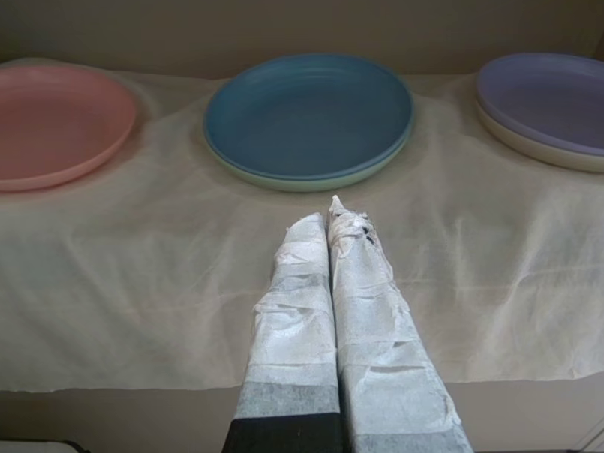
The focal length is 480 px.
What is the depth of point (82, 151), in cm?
44.5
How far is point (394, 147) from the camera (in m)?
0.396
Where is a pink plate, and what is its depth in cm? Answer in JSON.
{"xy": [23, 127], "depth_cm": 47.1}
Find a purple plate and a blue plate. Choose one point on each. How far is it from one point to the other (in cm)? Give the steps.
Purple plate: pixel (570, 100), depth ≈ 48.3 cm
Blue plate: pixel (310, 115), depth ≈ 47.1 cm
Gap in the image plane ≈ 26.5 cm
Depth gap = 48.3 − 47.1 = 1.2 cm
Straight-line distance = √(gap in the image plane² + depth gap²) = √(26.5² + 1.2²) = 26.5 cm
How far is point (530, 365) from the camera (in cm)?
48.0
